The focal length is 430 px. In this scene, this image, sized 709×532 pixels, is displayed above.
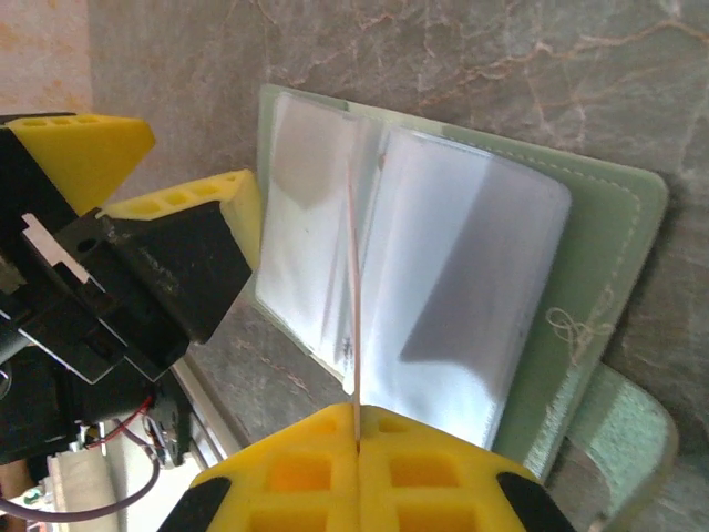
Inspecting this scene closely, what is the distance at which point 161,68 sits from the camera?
1.051ft

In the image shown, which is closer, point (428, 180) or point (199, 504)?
point (199, 504)

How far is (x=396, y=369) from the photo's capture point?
0.14 metres

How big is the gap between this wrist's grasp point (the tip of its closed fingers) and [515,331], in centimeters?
4.6

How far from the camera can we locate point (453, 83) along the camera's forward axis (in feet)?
0.39

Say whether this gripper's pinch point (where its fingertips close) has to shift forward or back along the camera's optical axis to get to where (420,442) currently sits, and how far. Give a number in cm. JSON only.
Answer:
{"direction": "back", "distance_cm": 2.0}

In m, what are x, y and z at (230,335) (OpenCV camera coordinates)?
(-0.079, 0.045, 0.266)

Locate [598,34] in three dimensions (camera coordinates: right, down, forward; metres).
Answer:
(0.050, -0.048, 0.090)

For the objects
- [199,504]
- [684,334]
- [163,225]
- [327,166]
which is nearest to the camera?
[199,504]

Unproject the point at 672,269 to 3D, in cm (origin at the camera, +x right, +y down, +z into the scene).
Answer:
(6.1, 0.1, 8.4)

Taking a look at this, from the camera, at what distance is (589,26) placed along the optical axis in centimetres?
9.1

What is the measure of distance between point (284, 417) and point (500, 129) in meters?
0.18

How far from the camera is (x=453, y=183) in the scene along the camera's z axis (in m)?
0.12

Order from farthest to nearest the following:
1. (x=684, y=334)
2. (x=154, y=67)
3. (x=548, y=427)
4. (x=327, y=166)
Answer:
(x=154, y=67) → (x=327, y=166) → (x=548, y=427) → (x=684, y=334)

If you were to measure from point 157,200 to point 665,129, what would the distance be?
0.480 ft

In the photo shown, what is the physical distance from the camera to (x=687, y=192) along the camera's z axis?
81mm

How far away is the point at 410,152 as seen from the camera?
130 mm

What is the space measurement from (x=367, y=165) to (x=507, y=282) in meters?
0.06

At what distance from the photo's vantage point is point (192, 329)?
0.16m

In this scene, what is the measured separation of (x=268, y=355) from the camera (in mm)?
227

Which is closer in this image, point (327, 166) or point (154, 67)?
point (327, 166)

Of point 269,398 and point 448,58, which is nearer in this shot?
point 448,58

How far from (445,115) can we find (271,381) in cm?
16.4

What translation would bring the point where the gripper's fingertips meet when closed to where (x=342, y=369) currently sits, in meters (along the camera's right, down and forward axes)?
(-0.007, 0.007, 0.079)

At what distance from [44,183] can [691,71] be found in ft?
0.83

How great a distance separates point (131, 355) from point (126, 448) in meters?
0.55

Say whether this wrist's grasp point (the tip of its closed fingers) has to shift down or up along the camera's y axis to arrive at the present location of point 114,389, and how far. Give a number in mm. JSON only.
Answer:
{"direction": "down", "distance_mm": 79}
